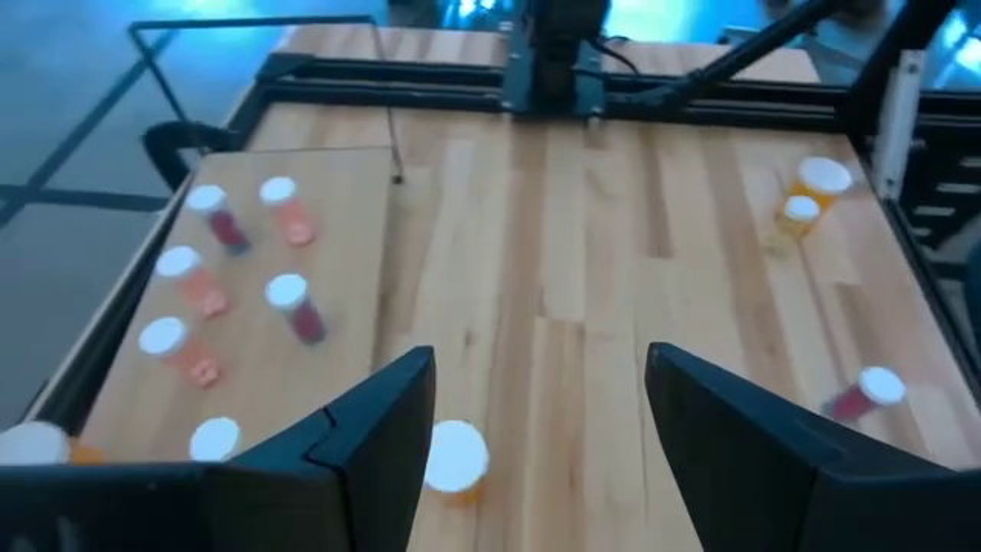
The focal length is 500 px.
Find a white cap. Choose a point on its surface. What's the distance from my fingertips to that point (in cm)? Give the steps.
Where the fingertips would meet: pixel (541, 367), depth ≈ 11.0 cm
White cap: pixel (457, 460), depth ≈ 31.2 cm
Forward = object depth - fingertip depth = 31.2 - 11.0 = 20.2 cm
Right of the fingertips ≈ -3.4 cm
Down from the fingertips ≈ 9.4 cm
Distance = √(forward² + right² + down²) = √(20.2² + (-3.4)² + 9.4²) = 22.5 cm
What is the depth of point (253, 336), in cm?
38.9
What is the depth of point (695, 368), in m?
0.090
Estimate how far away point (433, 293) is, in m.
0.466
